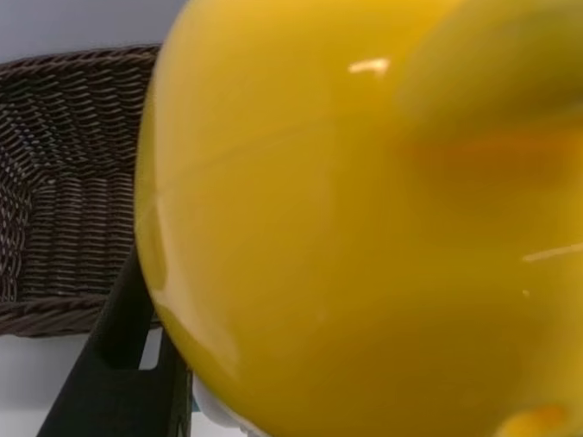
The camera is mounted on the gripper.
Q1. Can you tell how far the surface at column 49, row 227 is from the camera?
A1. 0.411m

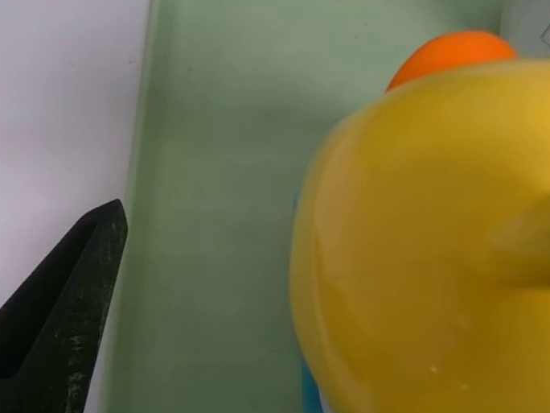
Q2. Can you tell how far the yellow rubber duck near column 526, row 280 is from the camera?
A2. 0.040m

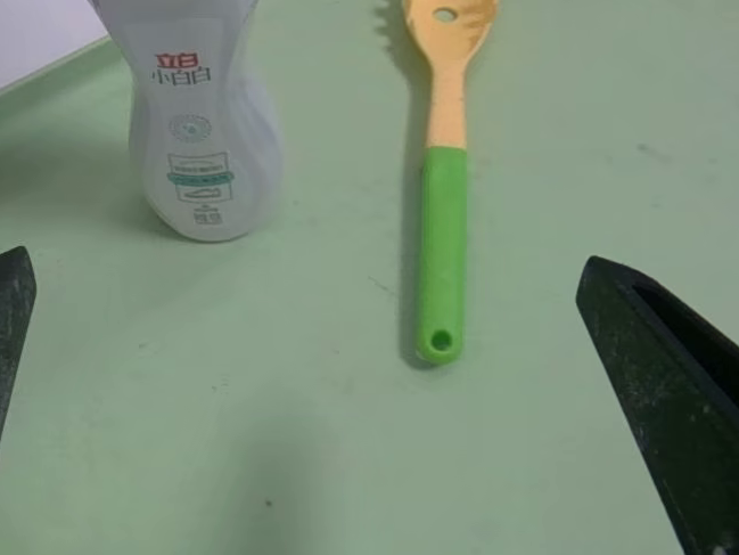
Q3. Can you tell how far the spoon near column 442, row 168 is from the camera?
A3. 0.255m

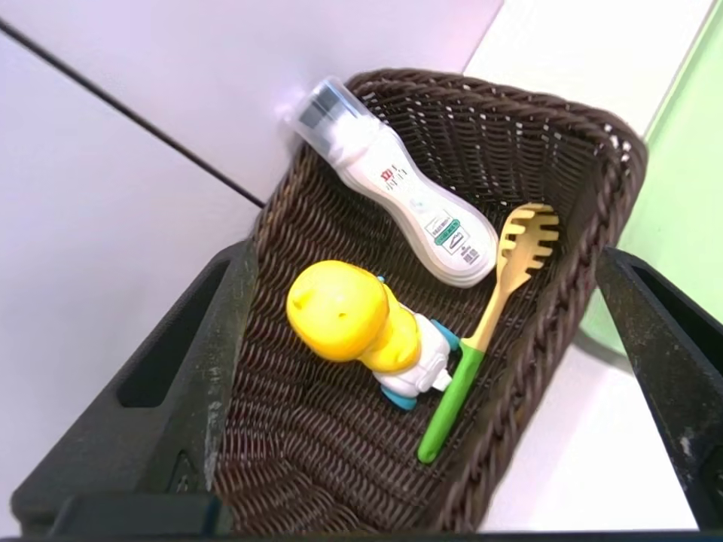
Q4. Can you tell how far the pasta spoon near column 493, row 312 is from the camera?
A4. 0.300m

